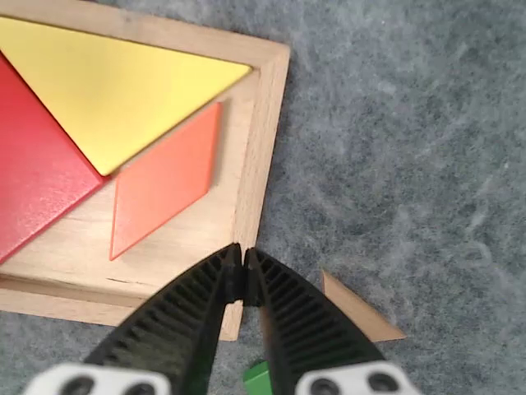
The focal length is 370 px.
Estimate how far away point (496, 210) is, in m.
0.165
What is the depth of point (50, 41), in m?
0.142
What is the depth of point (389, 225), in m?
0.164
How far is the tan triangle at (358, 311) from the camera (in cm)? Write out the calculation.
True size ≈ 4.0 cm
Endpoints: (322, 281), (392, 340)
Size in pixels = √((392 − 322)² + (340 − 281)²) = 92 px
Distance = focal length × true size ÷ size in pixels = 370 × 4.0 ÷ 92 = 16.1 cm
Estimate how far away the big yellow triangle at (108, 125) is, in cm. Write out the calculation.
True size ≈ 5.2 cm
Endpoints: (99, 172), (126, 40)
Size in pixels = √((126 − 99)² + (172 − 40)²) = 135 px
Distance = focal length × true size ÷ size in pixels = 370 × 5.2 ÷ 135 = 14.3 cm
